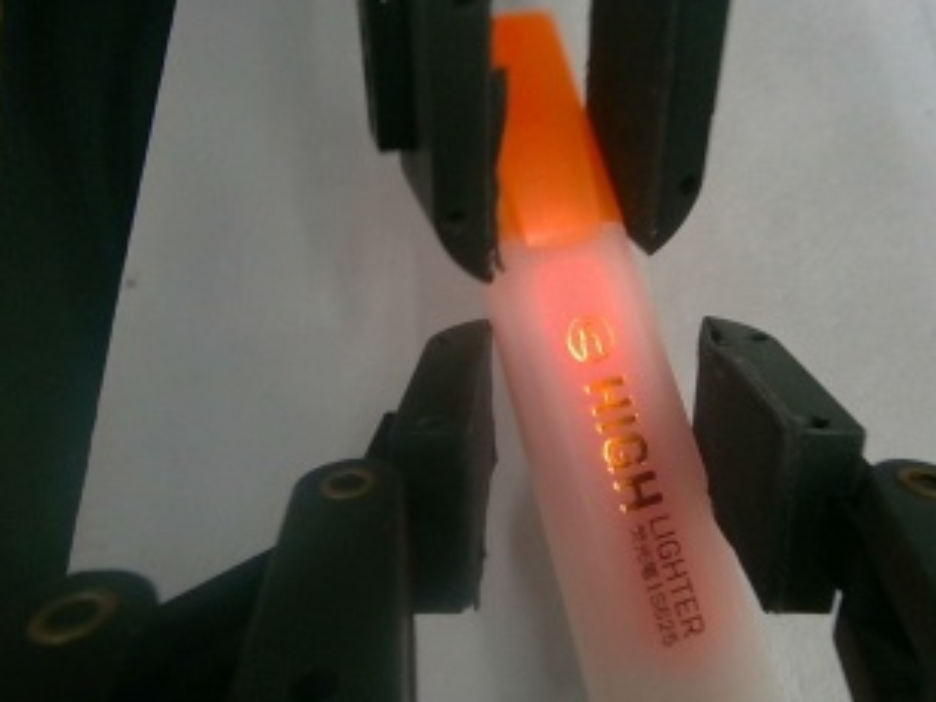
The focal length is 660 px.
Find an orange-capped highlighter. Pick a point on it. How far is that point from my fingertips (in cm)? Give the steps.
Where the fingertips would meet: pixel (588, 387), depth ≈ 11.2 cm
Orange-capped highlighter: pixel (657, 594), depth ≈ 7.6 cm
Forward = object depth − fingertip depth = 7.6 − 11.2 = -3.6 cm
Right of the fingertips ≈ 0.5 cm
Down from the fingertips ≈ 2.1 cm
Distance = √(forward² + right² + down²) = √((-3.6)² + 0.5² + 2.1²) = 4.2 cm
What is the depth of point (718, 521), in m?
0.08
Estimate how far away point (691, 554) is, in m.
0.08
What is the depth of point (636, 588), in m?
0.08
